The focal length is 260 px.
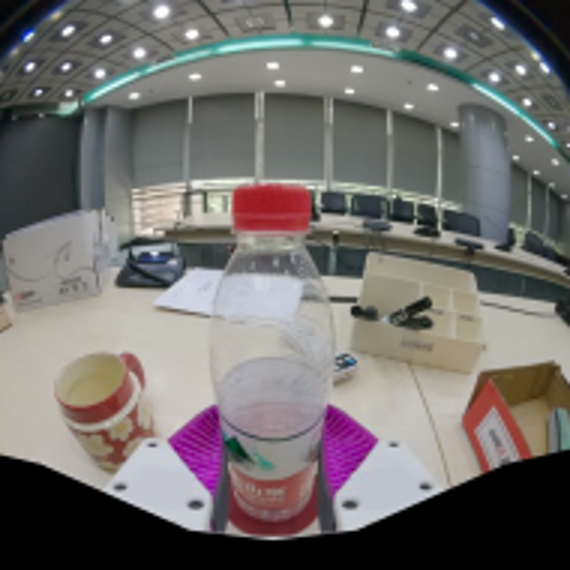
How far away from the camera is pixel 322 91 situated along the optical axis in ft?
12.436

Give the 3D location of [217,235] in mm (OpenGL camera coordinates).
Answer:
(-459, 344, -1738)

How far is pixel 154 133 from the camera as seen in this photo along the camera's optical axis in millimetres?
4085

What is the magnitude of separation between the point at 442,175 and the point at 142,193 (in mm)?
6458

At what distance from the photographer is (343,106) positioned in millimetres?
4213

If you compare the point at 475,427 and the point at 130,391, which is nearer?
the point at 130,391

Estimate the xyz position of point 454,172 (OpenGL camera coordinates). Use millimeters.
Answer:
(3948, 2678, -4685)

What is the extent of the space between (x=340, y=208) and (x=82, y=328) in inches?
188.05

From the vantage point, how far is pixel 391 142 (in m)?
4.515

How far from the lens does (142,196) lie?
4.551 m

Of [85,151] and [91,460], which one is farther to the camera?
[85,151]

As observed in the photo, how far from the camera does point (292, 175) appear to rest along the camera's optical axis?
471.7 cm

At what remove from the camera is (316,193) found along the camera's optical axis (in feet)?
15.751

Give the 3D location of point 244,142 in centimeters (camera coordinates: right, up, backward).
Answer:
(-73.4, 271.1, -439.6)

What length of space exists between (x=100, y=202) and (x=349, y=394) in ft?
16.132

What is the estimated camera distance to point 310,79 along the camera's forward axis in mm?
3262

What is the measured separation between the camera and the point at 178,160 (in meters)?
4.373

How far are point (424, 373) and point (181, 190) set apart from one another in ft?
17.070

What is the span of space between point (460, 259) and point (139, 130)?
568.2 centimetres

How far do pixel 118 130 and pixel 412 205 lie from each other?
5838 mm

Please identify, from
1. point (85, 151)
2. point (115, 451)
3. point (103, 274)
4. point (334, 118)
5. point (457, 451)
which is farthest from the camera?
point (334, 118)

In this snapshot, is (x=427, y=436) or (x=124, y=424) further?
(x=427, y=436)

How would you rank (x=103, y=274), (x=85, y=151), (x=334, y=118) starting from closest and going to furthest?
(x=103, y=274) < (x=85, y=151) < (x=334, y=118)
